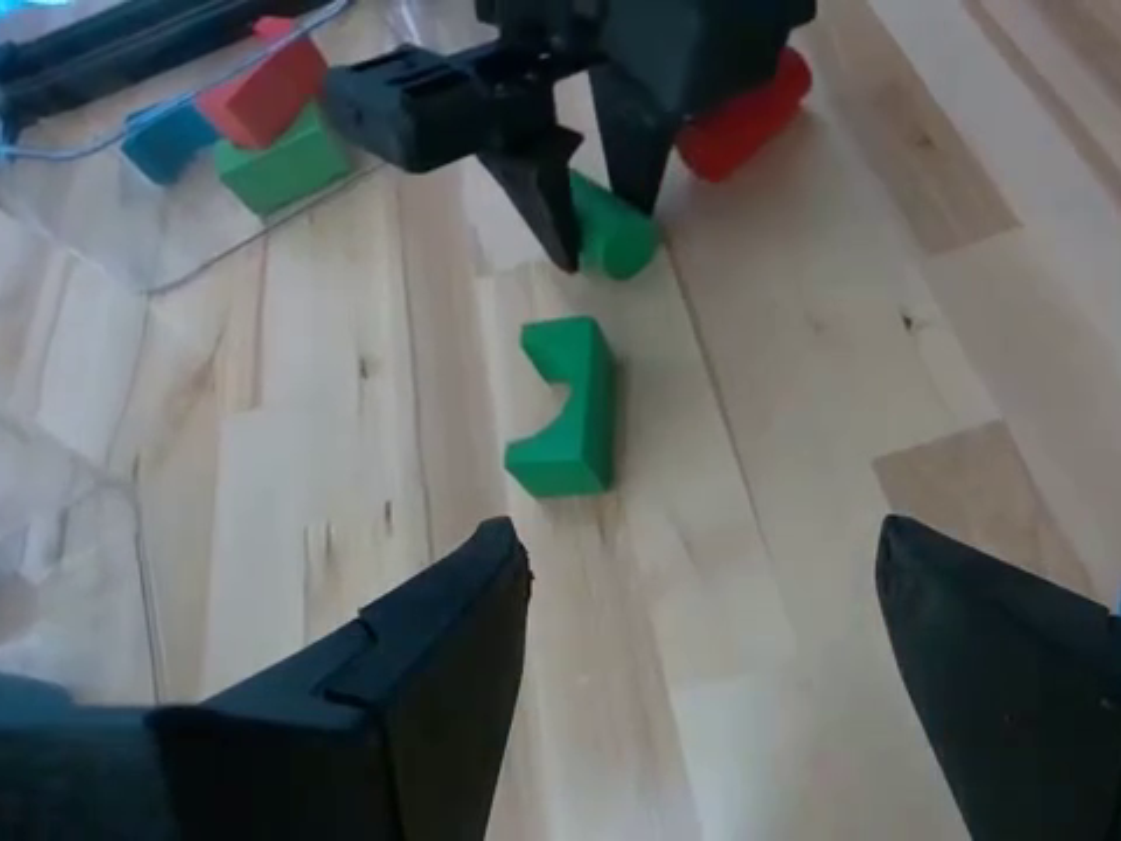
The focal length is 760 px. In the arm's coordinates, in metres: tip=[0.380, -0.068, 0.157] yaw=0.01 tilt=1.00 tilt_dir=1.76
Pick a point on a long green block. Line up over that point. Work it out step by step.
Long green block: pixel (561, 463)
Spot straight below the gripper: (803, 765)
Offset right in the image ≈ -0.067 m
Offset up in the image ≈ 0.094 m
Image right, in the arm's axes = (cos(yaw), sin(yaw)) = (cos(0.01), sin(0.01)) = (1.000, 0.010)
Image up, in the arm's axes = (-sin(yaw), cos(yaw)) = (-0.010, 1.000)
Move = offset right * image right + offset up * image up = -0.067 * (1.000, 0.010) + 0.094 * (-0.010, 1.000) = (-0.068, 0.093) m
New position = tip + move = (0.380, -0.068) + (-0.068, 0.093) = (0.312, 0.025) m
Distance to move = sqrt((-0.068)^2 + 0.093^2) = 0.115 m
Lined up before the move (within 0.02 m)? 0.115 >= 0.02, so no
